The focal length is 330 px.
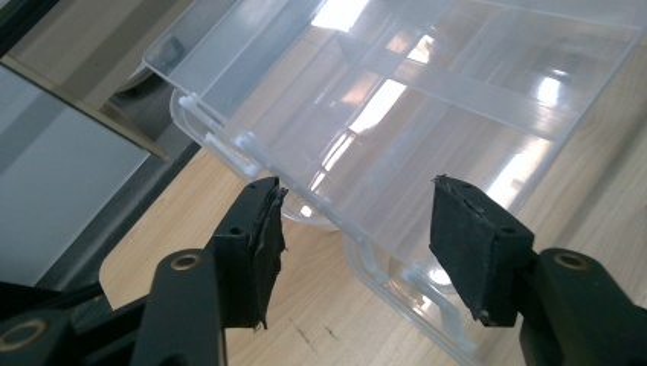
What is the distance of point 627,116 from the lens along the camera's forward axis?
274mm

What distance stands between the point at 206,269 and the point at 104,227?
61.09 inches

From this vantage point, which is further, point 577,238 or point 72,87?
point 72,87

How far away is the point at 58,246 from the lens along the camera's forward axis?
4.163ft

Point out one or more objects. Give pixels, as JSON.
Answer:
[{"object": "clear organizer", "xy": [428, 115]}]

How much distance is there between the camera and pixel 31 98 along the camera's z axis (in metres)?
1.014

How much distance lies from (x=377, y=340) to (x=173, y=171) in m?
1.291

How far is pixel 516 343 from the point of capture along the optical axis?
0.237 meters

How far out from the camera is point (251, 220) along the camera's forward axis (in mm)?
79

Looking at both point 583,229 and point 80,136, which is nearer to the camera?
point 583,229

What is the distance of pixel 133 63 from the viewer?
1192 millimetres

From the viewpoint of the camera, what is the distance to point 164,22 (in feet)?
3.946

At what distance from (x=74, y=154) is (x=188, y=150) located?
39.1 cm

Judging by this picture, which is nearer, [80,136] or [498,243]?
[498,243]

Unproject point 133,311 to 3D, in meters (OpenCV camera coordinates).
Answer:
(-0.037, 0.025, 0.063)

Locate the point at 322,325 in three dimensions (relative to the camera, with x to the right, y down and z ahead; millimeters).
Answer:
(0, 129, 294)

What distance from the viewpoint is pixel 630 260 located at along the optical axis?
9.20 inches

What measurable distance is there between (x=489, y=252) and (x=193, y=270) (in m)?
0.063
